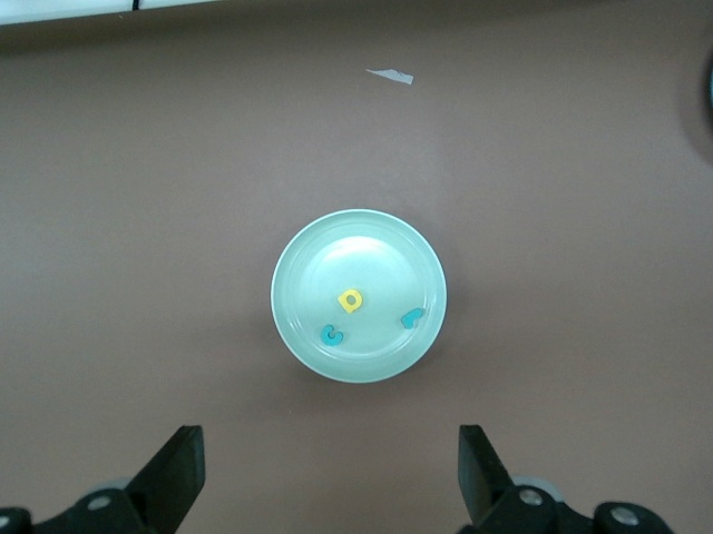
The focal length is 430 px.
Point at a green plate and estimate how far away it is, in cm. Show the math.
Location: (360, 280)
Endpoints: (297, 234), (420, 357)
Size in the image = sqrt((420 - 297)^2 + (357 - 234)^2) = 174 px
Actual size: about 19.8 cm
Distance = focal length * actual size / size in the image = 430 * 19.8 / 174 = 48.9 cm
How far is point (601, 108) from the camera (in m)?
0.500
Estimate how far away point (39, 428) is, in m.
0.522
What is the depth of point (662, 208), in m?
0.507
